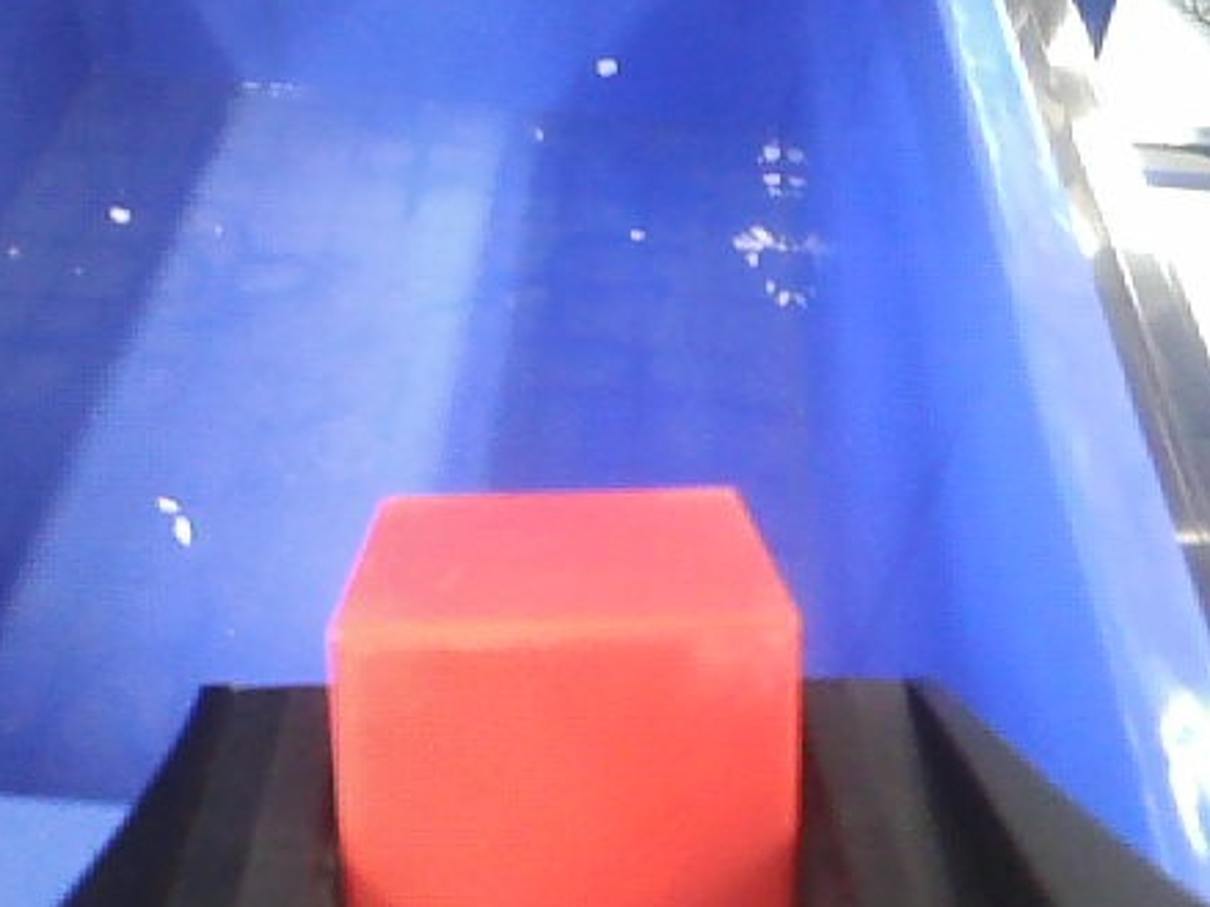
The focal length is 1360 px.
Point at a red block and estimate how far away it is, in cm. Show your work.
Pixel: (569, 671)
Edges: (337, 771), (797, 756)
Span in the image = sqrt((797 - 337)^2 + (771 - 756)^2) = 460 px
Physical span ≈ 3.3 cm
Distance = focal length * physical span / span in the image = 1360 * 3.3 / 460 = 9.8 cm
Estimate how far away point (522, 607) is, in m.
0.099
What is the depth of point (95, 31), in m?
0.595
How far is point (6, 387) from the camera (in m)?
0.468
